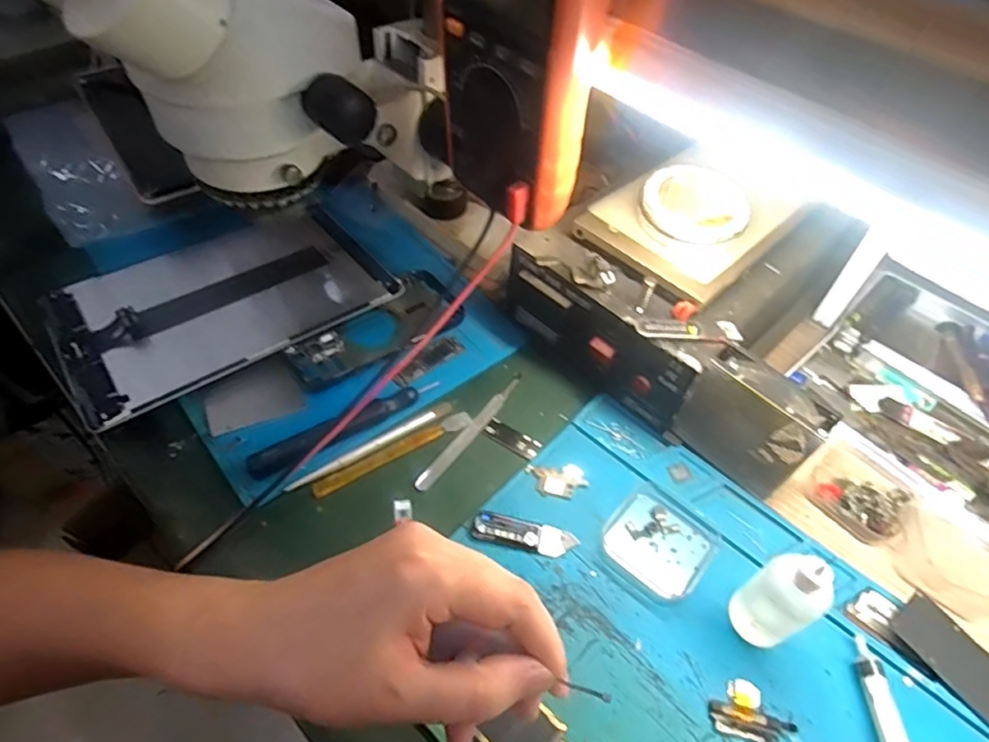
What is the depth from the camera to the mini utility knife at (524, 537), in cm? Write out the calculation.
Edges: (471, 522), (574, 547)
True size across the line of sight: about 6.8 cm
Size in the image = sqrt((574 - 471)^2 + (547 - 522)^2) = 106 px
Focal length: about 590 px
Depth = focal length * true size / size in the image = 590 * 6.8 / 106 = 37.8 cm
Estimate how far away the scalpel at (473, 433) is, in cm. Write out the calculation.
Edges: (519, 380), (416, 490)
True size across the line of sight: about 11.2 cm
Size in the image = sqrt((519 - 416)^2 + (490 - 380)^2) = 151 px
Depth = focal length * true size / size in the image = 590 * 11.2 / 151 = 43.8 cm
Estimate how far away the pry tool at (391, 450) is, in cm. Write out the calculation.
Edges: (312, 492), (468, 416)
True size across the line of sight: about 12.4 cm
Size in the image = sqrt((468 - 312)^2 + (492 - 416)^2) = 174 px
Depth = focal length * true size / size in the image = 590 * 12.4 / 174 = 42.0 cm
